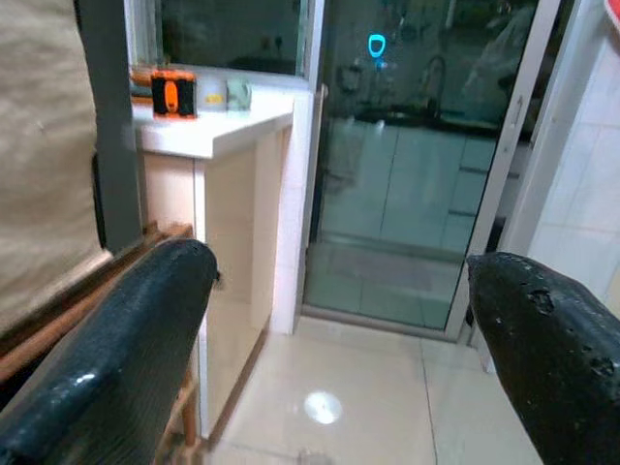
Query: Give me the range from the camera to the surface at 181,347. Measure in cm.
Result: 7.9
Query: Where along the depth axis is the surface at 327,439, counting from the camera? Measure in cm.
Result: 96.8
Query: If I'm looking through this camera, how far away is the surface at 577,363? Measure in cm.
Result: 6.4
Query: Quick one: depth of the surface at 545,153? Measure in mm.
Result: 1050
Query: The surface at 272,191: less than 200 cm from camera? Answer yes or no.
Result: yes
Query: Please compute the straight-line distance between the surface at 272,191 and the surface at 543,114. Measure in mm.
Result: 762
